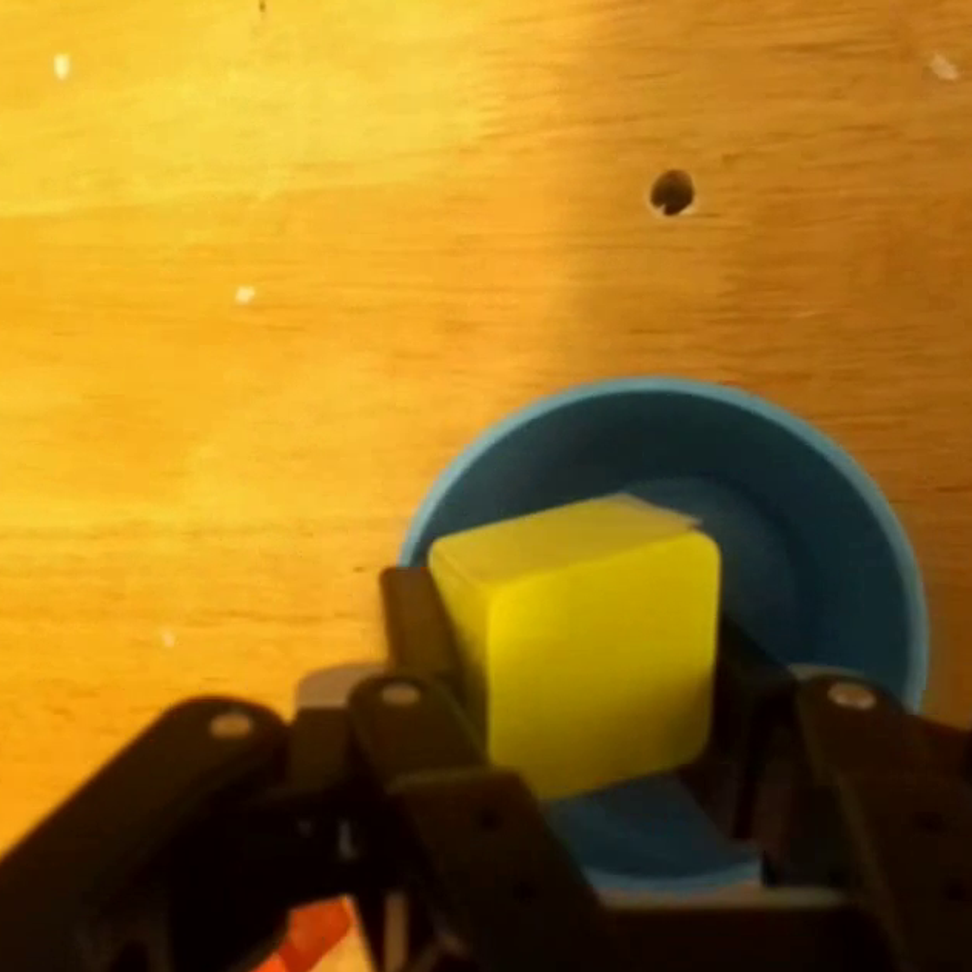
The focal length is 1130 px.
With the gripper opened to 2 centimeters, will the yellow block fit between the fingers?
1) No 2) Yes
1
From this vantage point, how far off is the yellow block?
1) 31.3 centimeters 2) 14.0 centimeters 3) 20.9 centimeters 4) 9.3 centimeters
2
